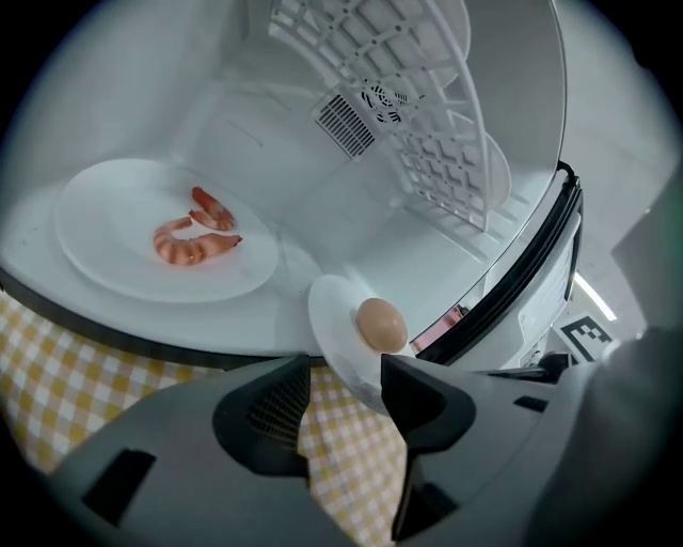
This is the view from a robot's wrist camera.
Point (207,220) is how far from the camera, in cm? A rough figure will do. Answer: 9 cm
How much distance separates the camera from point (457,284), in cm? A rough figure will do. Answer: 20 cm
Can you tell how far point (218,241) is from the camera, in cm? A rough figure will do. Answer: 9 cm
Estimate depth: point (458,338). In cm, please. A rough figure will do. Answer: 19 cm
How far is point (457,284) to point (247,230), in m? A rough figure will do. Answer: 0.26 m
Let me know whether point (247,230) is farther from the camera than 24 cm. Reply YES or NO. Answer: NO
